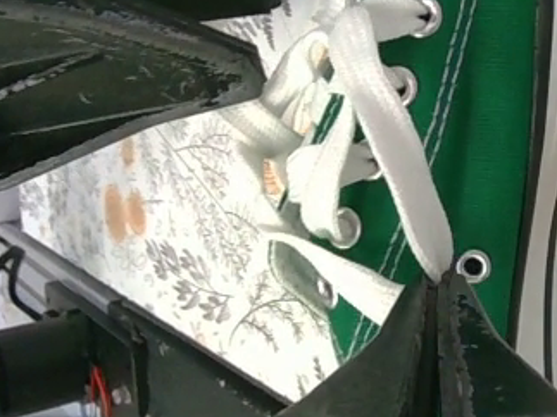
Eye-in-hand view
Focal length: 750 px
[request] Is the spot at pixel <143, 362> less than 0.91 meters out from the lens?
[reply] yes
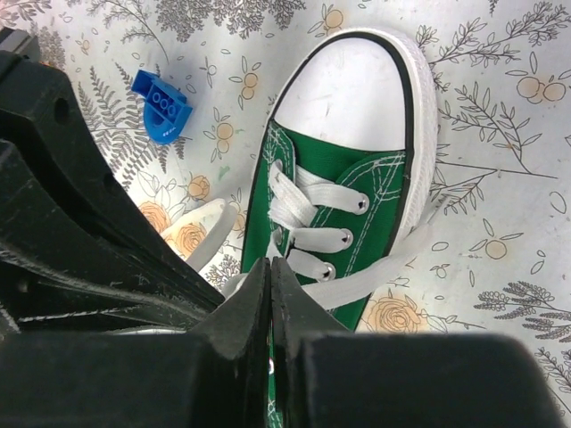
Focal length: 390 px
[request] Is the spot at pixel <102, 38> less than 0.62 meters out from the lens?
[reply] yes
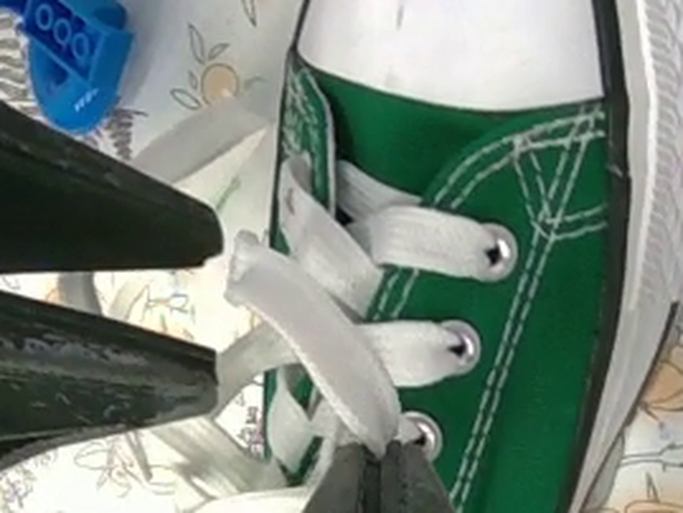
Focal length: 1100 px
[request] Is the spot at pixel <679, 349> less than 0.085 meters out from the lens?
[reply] no
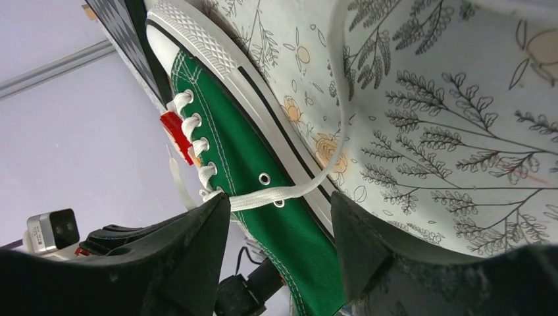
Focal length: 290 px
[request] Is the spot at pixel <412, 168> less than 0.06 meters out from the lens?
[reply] no
